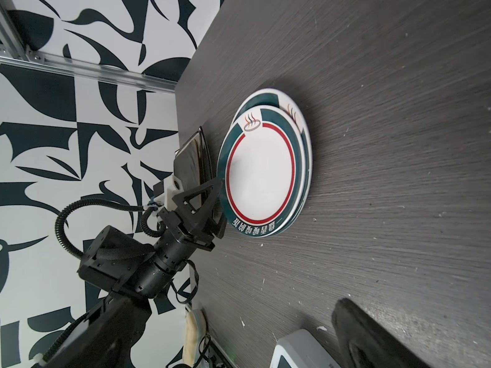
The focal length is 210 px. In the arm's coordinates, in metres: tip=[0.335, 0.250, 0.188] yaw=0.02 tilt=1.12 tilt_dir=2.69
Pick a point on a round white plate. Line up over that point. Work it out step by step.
Round white plate: pixel (262, 162)
Going straight down, the gripper lands at: (411, 247)
Offset right in the picture ≈ -0.185 m
Offset up in the picture ≈ 0.079 m
Picture right, in the arm's axes = (cos(yaw), sin(yaw)) = (cos(0.02), sin(0.02)) = (1.000, 0.020)
Picture up, in the arm's axes = (-sin(yaw), cos(yaw)) = (-0.020, 1.000)
Move = offset right × picture right + offset up × picture up = -0.185 × (1.000, 0.020) + 0.079 × (-0.020, 1.000) = (-0.187, 0.075) m
New position = tip + move = (0.335, 0.250) + (-0.187, 0.075) = (0.148, 0.325) m
Length of the move = √((-0.187)² + 0.075²) = 0.201 m
Already lined up (within 0.02 m)? 0.201 ≥ 0.02, so no
